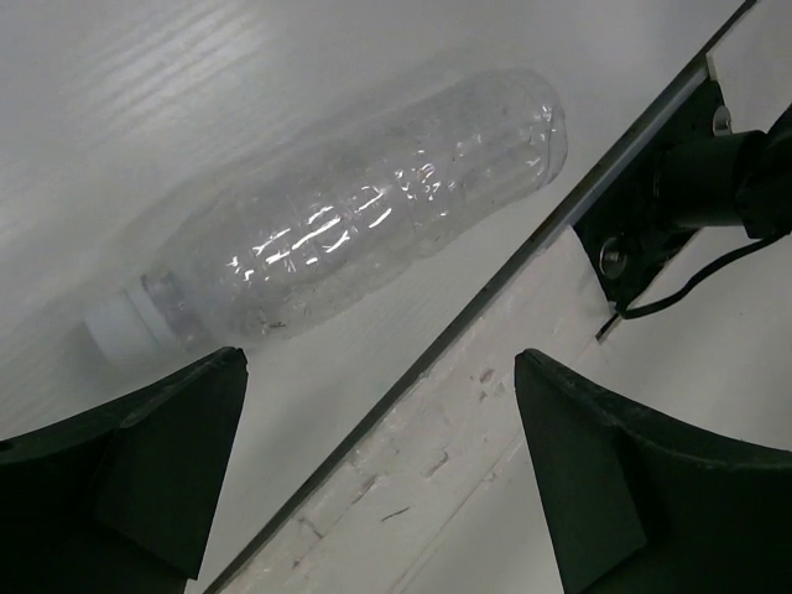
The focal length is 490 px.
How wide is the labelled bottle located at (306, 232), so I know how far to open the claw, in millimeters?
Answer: About 75 millimeters.
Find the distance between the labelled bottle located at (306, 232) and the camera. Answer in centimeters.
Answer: About 22.5 centimeters.
